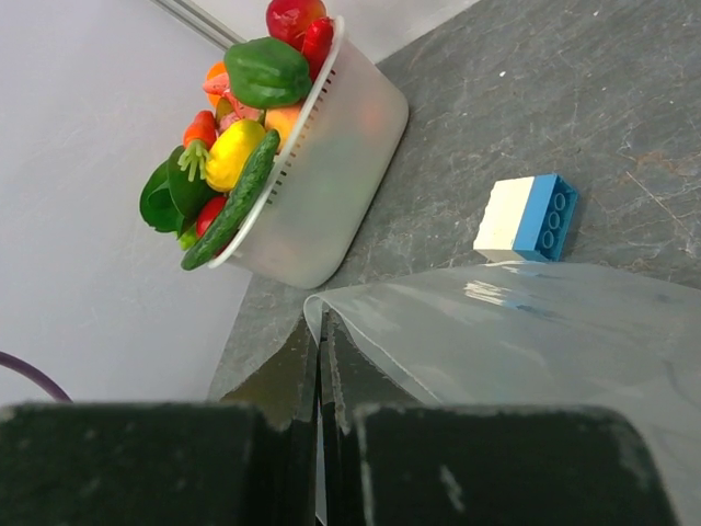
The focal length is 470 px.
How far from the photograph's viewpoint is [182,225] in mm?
580

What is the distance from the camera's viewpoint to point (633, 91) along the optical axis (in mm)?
380

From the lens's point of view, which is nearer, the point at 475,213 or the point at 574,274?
the point at 574,274

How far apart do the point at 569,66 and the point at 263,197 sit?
318 millimetres

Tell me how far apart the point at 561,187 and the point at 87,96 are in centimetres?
73.5

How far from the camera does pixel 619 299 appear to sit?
12.33 inches

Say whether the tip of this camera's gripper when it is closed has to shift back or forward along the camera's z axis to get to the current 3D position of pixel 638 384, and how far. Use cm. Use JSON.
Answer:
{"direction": "forward", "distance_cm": 12.5}

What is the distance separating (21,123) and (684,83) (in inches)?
32.48

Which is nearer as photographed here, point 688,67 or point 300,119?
point 688,67

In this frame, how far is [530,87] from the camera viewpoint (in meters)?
0.47

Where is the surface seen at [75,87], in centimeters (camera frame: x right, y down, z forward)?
(-44.6, -28.4, 73.9)

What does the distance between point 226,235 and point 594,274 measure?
37.1cm

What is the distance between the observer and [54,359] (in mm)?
714

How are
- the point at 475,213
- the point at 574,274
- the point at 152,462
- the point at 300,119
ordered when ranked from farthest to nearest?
the point at 300,119 > the point at 475,213 > the point at 574,274 > the point at 152,462

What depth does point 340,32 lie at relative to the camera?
1.733 ft

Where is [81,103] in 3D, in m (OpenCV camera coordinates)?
(-0.437, -0.259, 0.743)

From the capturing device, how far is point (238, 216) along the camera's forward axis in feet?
1.68

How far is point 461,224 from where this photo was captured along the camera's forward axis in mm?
468

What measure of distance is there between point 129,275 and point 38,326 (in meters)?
0.15

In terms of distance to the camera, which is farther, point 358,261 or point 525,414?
point 358,261

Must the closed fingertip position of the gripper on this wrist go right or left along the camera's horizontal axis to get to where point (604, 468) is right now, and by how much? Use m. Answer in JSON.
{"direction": "right", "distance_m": 0.027}

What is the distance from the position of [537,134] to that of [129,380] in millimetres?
712

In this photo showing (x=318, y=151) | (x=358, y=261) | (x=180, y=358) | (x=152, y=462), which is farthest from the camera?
(x=180, y=358)

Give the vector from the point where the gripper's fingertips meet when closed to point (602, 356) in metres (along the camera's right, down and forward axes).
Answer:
(0.163, 0.040, 0.146)

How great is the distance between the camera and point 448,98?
0.58 meters

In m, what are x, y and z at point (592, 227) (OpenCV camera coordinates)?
(0.178, -0.026, 0.358)

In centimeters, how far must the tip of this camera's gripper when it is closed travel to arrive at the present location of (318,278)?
45.3
